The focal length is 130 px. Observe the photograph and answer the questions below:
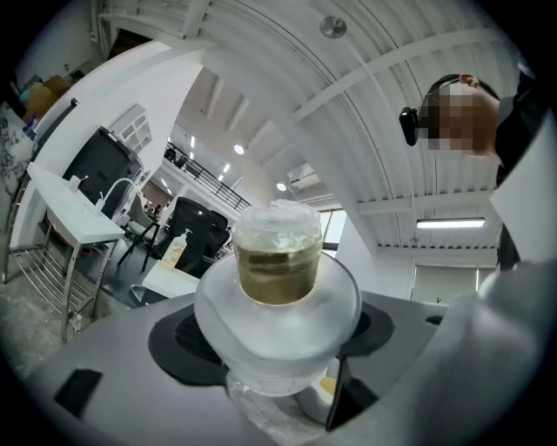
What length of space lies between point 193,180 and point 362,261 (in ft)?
23.414

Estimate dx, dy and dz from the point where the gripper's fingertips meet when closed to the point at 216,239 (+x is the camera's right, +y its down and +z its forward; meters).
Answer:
(-0.765, 0.154, 1.457)

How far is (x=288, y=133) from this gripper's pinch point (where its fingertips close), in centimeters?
176.9

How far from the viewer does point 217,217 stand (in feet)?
5.118

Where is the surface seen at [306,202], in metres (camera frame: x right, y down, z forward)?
(1.500, -1.041, 6.343)

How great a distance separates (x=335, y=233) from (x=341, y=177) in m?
3.337

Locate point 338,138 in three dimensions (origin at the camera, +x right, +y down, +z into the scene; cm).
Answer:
(79.7, -109.4, 143.5)

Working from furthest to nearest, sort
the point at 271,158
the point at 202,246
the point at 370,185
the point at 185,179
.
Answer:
the point at 271,158 > the point at 185,179 > the point at 370,185 > the point at 202,246

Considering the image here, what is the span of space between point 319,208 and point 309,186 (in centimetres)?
126.2

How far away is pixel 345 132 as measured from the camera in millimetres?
1322

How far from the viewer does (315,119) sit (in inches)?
53.04

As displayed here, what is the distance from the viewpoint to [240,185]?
23.821 ft

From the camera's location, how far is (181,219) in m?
0.962

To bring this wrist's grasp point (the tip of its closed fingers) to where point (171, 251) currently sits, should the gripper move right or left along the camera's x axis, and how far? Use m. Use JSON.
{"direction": "left", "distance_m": 0.672}

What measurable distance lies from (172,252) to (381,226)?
3413 mm

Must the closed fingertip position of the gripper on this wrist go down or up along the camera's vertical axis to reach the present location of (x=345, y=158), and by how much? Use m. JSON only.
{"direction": "up", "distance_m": 0.981}

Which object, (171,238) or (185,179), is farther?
(185,179)

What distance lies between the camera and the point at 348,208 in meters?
2.189

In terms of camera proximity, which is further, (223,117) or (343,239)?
(223,117)

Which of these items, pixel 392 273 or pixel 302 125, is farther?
pixel 392 273

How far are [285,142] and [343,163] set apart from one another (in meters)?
4.454

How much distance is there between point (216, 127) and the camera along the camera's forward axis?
18.296ft

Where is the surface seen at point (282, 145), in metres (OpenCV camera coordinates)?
(0.272, -3.544, 5.403)

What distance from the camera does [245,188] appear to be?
7168 mm

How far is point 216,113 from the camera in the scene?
4927 millimetres

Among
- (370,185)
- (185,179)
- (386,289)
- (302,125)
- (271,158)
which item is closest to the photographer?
(302,125)

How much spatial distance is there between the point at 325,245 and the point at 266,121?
18.746 ft
